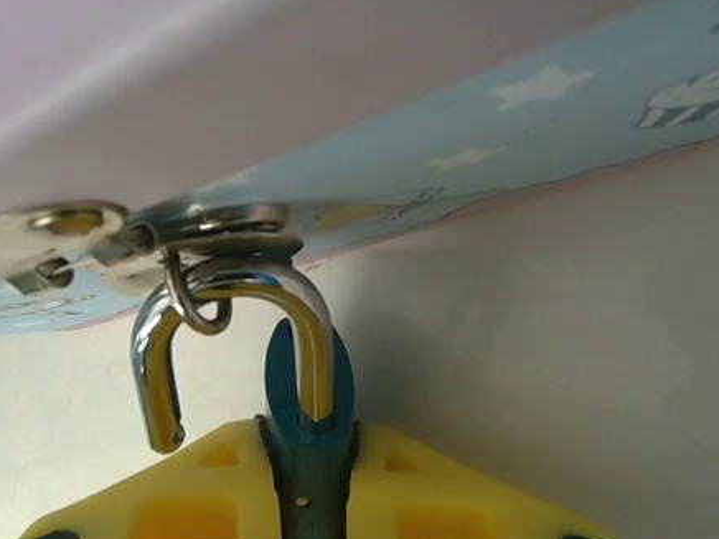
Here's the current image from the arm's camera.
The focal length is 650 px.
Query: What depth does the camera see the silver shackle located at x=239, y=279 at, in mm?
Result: 78 mm
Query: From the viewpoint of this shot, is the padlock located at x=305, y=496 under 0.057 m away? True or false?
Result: false
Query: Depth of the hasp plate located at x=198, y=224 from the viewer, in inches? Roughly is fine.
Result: 3 in
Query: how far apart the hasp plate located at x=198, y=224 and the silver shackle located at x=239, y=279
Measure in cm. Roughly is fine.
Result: 1 cm
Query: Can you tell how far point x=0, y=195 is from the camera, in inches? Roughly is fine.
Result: 2 in
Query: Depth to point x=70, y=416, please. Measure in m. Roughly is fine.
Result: 0.14 m
